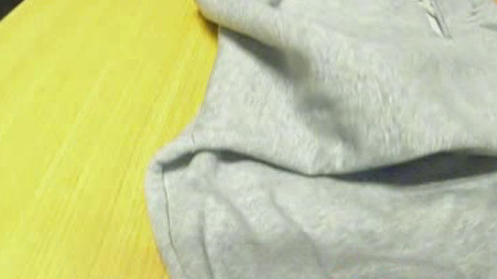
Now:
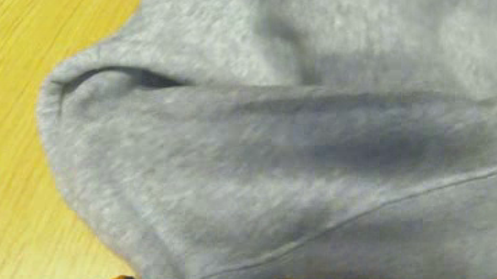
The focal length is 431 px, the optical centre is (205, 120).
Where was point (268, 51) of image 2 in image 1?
[309, 122]
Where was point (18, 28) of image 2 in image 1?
[100, 122]
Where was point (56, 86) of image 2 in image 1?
[160, 161]
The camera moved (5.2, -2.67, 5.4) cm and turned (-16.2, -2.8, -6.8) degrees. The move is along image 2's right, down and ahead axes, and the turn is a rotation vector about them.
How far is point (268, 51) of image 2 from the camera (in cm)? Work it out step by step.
In image 1: (309, 122)
Lens distortion: too large to triangulate
Estimated depth ≈ 19.2 cm
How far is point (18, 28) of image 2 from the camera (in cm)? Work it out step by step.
In image 1: (100, 122)
Lens distortion: too large to triangulate
Estimated depth ≈ 21.7 cm
